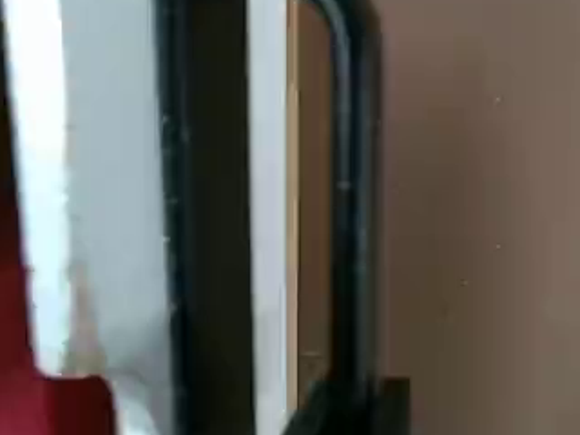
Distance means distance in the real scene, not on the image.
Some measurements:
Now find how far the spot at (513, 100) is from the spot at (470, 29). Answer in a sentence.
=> The distance of the spot at (470, 29) from the spot at (513, 100) is about 3.0 cm.
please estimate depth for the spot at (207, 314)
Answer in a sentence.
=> Along the camera's viewing axis, the spot at (207, 314) is 15.2 cm out.
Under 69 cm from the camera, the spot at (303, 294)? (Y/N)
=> Y.
